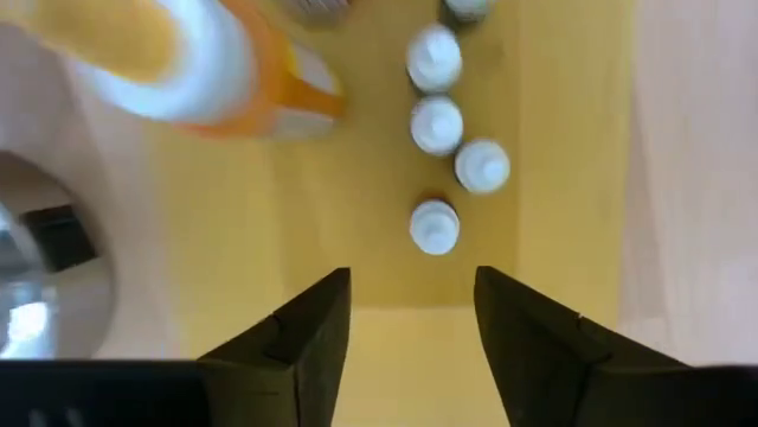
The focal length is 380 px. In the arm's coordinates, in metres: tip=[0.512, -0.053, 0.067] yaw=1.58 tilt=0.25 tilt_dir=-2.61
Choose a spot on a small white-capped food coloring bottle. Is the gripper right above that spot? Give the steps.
Small white-capped food coloring bottle: at (435, 225)
Going straight down, the gripper lands at: (422, 250)
Offset right in the picture ≈ 0.005 m
Offset up in the picture ≈ 0.011 m
Picture right, in the arm's axes = (cos(yaw), sin(yaw)) = (cos(1.58), sin(1.58)) = (-0.009, 1.000)
Picture up, in the arm's axes = (-sin(yaw), cos(yaw)) = (-1.000, -0.009)
Move = offset right × picture right + offset up × picture up = 0.005 × (-0.009, 1.000) + 0.011 × (-1.000, -0.009) = (-0.011, 0.005) m
Target = tip + move = (0.512, -0.053) + (-0.011, 0.005) = (0.501, -0.048) m
Length of the move = √((-0.011)² + 0.005²) = 0.012 m
Lined up (within 0.02 m)? 0.012 < 0.02, so yes
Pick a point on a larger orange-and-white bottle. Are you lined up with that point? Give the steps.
Larger orange-and-white bottle: at (201, 65)
Going straight down, the gripper lands at: (422, 250)
Offset right in the picture ≈ -0.039 m
Offset up in the picture ≈ 0.052 m
Picture right, in the arm's axes = (cos(yaw), sin(yaw)) = (cos(1.58), sin(1.58)) = (-0.009, 1.000)
Picture up, in the arm's axes = (-sin(yaw), cos(yaw)) = (-1.000, -0.009)
Move = offset right × picture right + offset up × picture up = -0.039 × (-0.009, 1.000) + 0.052 × (-1.000, -0.009) = (-0.052, -0.039) m
Target = tip + move = (0.512, -0.053) + (-0.052, -0.039) = (0.460, -0.092) m
Length of the move = √((-0.052)² + (-0.039)²) = 0.065 m
Lined up (within 0.02 m)? 0.065 ≥ 0.02, so no
